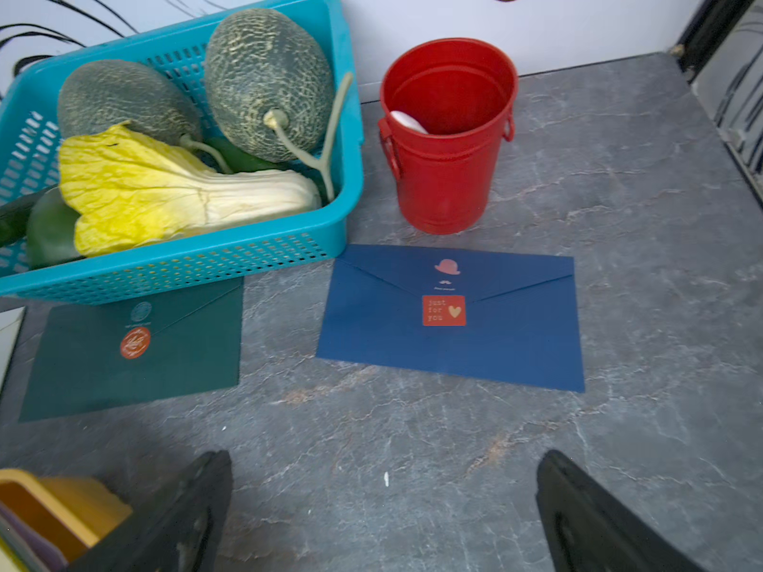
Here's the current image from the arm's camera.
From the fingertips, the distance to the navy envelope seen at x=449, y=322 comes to 20 cm.
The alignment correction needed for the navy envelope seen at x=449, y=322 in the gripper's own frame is 6 cm right and 7 cm down.
